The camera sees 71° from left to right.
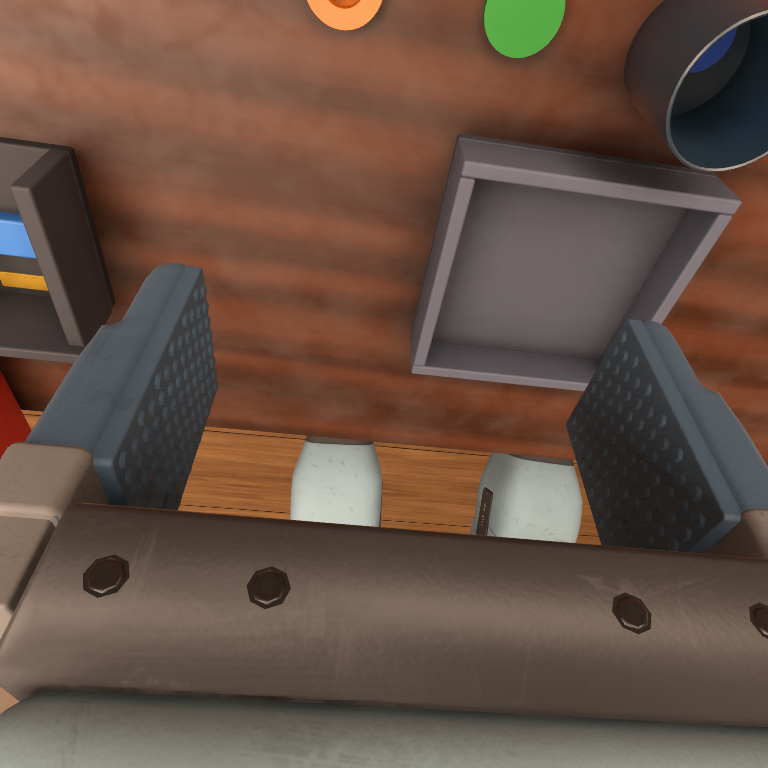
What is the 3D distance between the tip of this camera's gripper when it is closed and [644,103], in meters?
0.262

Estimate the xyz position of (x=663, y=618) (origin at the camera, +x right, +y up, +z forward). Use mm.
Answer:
(34, -28, 64)

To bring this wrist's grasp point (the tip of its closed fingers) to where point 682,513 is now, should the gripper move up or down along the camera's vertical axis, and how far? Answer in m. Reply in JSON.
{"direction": "down", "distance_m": 0.030}

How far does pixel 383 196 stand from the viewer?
1.239 feet

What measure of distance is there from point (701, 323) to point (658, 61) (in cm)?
25.2

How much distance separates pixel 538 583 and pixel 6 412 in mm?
575

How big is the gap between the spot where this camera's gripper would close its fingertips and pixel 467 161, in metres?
0.229

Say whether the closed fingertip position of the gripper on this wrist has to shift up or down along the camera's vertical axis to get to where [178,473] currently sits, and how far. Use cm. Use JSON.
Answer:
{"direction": "down", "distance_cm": 2.6}

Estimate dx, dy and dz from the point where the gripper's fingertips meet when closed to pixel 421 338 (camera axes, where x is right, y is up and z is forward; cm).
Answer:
(2.3, 2.8, 28.5)

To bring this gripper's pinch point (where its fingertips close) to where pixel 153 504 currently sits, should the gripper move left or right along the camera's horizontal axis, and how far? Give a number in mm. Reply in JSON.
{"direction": "left", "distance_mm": 47}

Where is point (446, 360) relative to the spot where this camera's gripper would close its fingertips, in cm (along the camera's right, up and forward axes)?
(4.7, 1.3, 31.6)

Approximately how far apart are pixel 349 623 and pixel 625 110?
1.232ft

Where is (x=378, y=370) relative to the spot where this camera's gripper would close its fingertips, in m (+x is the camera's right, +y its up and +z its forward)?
(-0.011, 0.006, 0.370)

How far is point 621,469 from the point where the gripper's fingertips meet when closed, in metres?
0.055

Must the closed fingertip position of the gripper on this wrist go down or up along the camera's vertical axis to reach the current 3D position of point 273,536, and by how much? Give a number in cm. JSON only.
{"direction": "down", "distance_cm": 2.6}

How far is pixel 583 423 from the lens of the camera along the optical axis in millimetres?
137

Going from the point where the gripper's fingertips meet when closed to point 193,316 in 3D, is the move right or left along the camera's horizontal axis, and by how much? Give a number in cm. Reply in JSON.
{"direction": "left", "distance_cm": 4.5}

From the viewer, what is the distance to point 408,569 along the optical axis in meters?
0.064

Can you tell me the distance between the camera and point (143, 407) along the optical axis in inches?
3.43

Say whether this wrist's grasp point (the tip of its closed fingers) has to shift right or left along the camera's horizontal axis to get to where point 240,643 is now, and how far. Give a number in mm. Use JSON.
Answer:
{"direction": "left", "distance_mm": 21}
